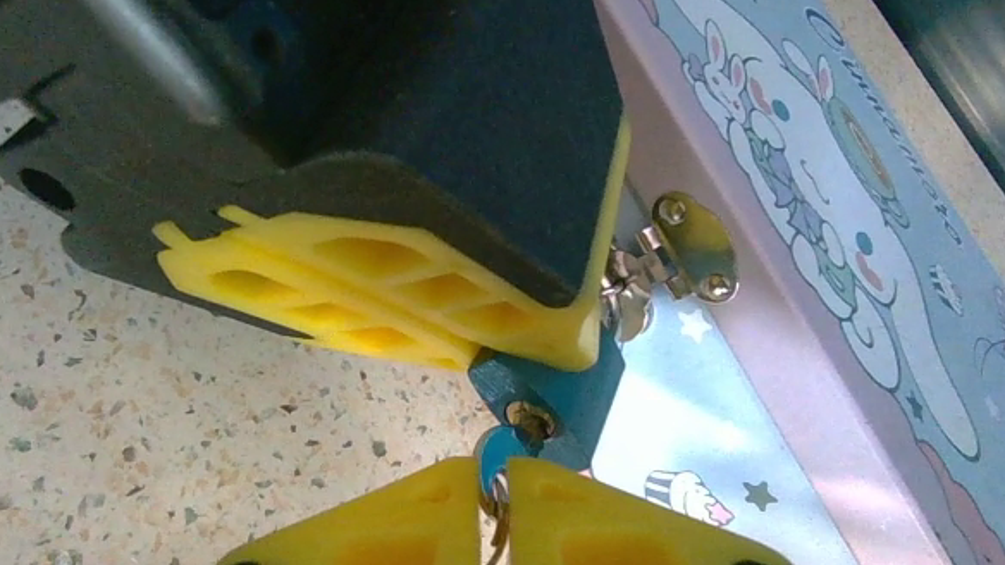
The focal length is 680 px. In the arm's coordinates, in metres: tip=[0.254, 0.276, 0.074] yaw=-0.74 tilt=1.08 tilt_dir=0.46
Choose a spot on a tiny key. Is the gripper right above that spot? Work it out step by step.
Tiny key: pixel (491, 476)
Going straight down, the gripper lands at: (322, 534)
Gap right in the image ≈ -0.004 m
Gap up in the image ≈ 0.002 m
Image right, in the arm's axes = (cos(yaw), sin(yaw)) = (cos(-0.74), sin(-0.74)) = (0.738, -0.674)
Image up, in the arm's axes = (-sin(yaw), cos(yaw)) = (0.674, 0.738)
Move = gap right × image right + gap up × image up = -0.004 × (0.738, -0.674) + 0.002 × (0.674, 0.738) = (-0.002, 0.004) m
New position = tip + move = (0.254, 0.276) + (-0.002, 0.004) = (0.252, 0.280) m
Length of the move = √((-0.002)² + 0.004²) = 0.004 m
Lined up (within 0.02 m)? 0.004 < 0.02, so yes
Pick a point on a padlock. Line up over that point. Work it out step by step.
Padlock: pixel (511, 386)
Going straight down, the gripper lands at: (322, 534)
Gap right in the image ≈ 0.004 m
Gap up in the image ≈ 0.016 m
Image right, in the arm's axes = (cos(yaw), sin(yaw)) = (cos(-0.74), sin(-0.74)) = (0.738, -0.674)
Image up, in the arm's axes = (-sin(yaw), cos(yaw)) = (0.674, 0.738)
Move = gap right × image right + gap up × image up = 0.004 × (0.738, -0.674) + 0.016 × (0.674, 0.738) = (0.014, 0.009) m
New position = tip + move = (0.254, 0.276) + (0.014, 0.009) = (0.268, 0.285) m
Length of the move = √(0.014² + 0.009²) = 0.017 m
Lined up before the move (within 0.02 m)? 0.017 < 0.02, so yes
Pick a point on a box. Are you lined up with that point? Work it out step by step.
Box: pixel (792, 166)
Going straight down, the gripper lands at: (322, 534)
Gap right in the image ≈ 0.067 m
Gap up in the image ≈ 0.071 m
Image right, in the arm's axes = (cos(yaw), sin(yaw)) = (cos(-0.74), sin(-0.74)) = (0.738, -0.674)
Image up, in the arm's axes = (-sin(yaw), cos(yaw)) = (0.674, 0.738)
Move = gap right × image right + gap up × image up = 0.067 × (0.738, -0.674) + 0.071 × (0.674, 0.738) = (0.097, 0.007) m
New position = tip + move = (0.254, 0.276) + (0.097, 0.007) = (0.351, 0.283) m
Length of the move = √(0.097² + 0.007²) = 0.097 m
Lined up (within 0.02 m)? 0.097 ≥ 0.02, so no
